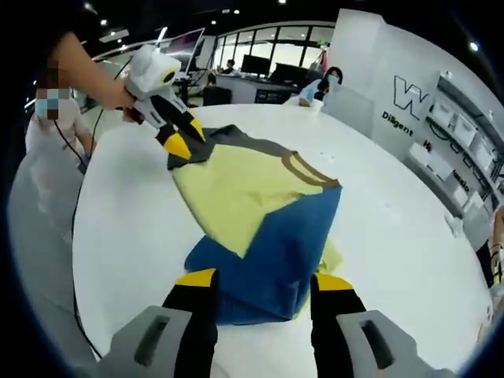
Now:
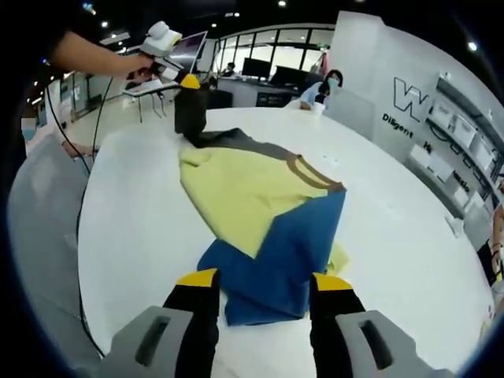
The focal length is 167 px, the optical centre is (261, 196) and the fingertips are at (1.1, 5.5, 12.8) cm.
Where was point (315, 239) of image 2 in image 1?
[307, 238]
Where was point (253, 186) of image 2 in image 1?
[245, 183]
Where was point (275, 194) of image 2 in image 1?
[268, 191]
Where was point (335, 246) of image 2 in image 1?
[328, 245]
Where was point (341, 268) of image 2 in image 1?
[334, 268]
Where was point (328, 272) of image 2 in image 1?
[321, 271]
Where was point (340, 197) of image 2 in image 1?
[335, 194]
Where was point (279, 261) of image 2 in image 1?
[269, 260]
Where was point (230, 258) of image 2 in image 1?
[217, 257]
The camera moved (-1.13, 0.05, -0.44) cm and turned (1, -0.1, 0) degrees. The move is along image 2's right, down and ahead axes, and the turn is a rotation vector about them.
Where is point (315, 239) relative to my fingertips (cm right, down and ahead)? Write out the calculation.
In image 1: (307, 238)
Lens distortion: small
Without the rotation = (307, 238) rotated by (-1, 0.1, 0) degrees = (308, 241)
Parallax in x = 308 − 315 = -7 px, too small to triangulate
Depth ≈ 19.1 cm
Right of the camera ≈ 6.5 cm
Down from the camera ≈ 5.2 cm
Offset = (right, down, depth) − fingertips = (6.5, 5.2, 19.1) − (1.1, 5.5, 12.8) = (5.4, -0.3, 6.3) cm
Between the fingers? no
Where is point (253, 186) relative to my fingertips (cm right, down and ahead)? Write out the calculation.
In image 1: (245, 183)
Lens distortion: small
Without the rotation = (245, 183) rotated by (-1, 0.1, 0) degrees = (245, 186)
Parallax in x = 245 − 253 = -8 px, too small to triangulate
Depth ≈ 27.3 cm
Right of the camera = (x − centre x) × depth / focal length = (253 − 261) × 27.3 / 167 = -1.3 cm
Down from the camera = (y − centre y) × depth / focal length = (186 − 196) × 27.3 / 167 = -1.6 cm
Offset = (right, down, depth) − fingertips = (-1.3, -1.6, 27.3) − (1.1, 5.5, 12.8) = (-2.4, -7.1, 14.5) cm
Between the fingers? no
